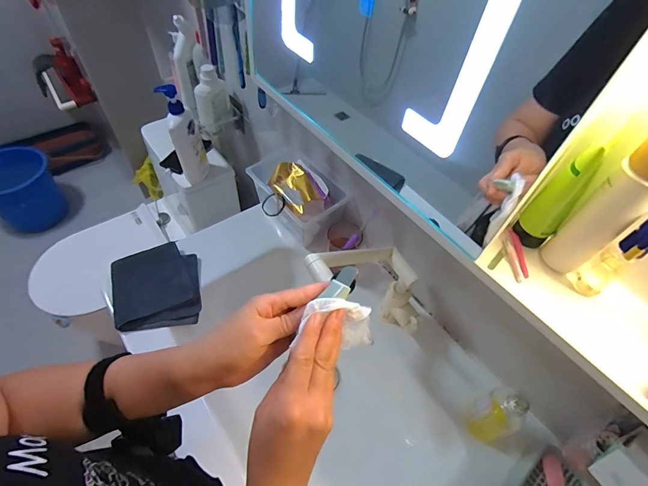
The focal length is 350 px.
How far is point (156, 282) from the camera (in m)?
0.673
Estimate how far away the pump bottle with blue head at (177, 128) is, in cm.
93.5
